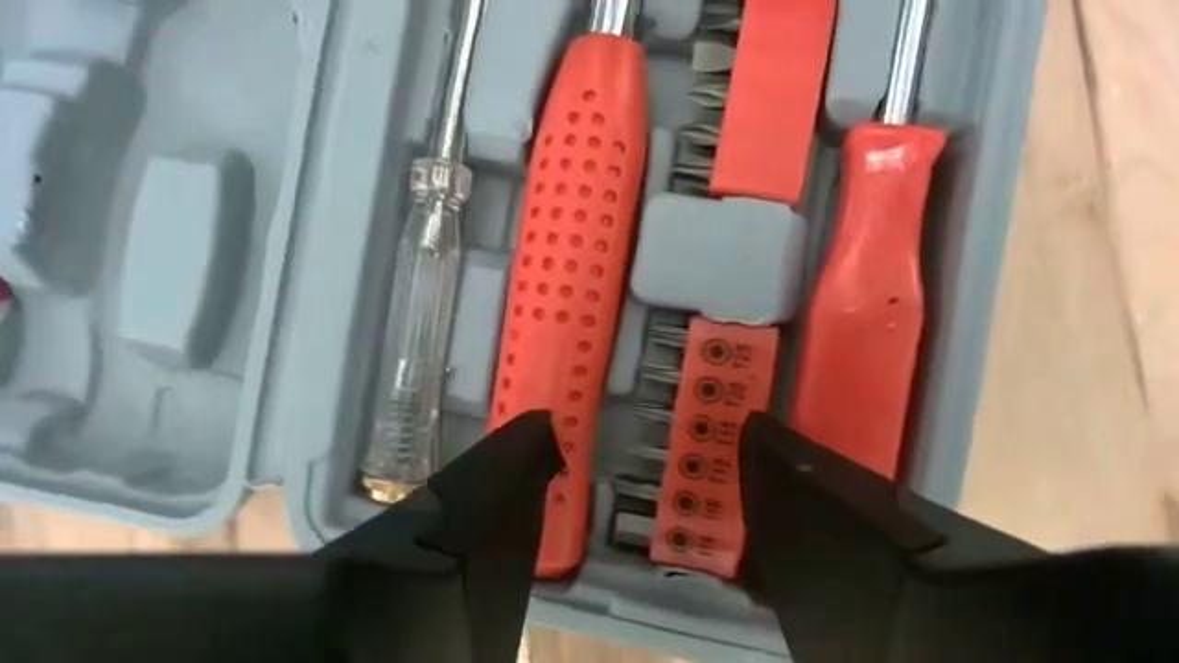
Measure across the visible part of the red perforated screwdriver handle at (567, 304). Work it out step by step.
Actual size ≈ 2.0 cm
Endpoints: (510, 295), (617, 312)
Size in pixels = √((617 - 510)² + (312 - 295)²) = 108 px
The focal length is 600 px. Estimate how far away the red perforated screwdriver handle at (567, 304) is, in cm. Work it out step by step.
Depth = focal length × actual size / size in pixels = 600 × 2.0 / 108 = 11.1 cm
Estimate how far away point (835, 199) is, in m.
0.110
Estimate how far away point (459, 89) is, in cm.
11.4
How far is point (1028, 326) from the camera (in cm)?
13.0
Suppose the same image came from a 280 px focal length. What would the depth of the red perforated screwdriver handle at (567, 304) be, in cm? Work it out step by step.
Depth = focal length × actual size / size in pixels = 280 × 2.0 / 108 = 5.2 cm
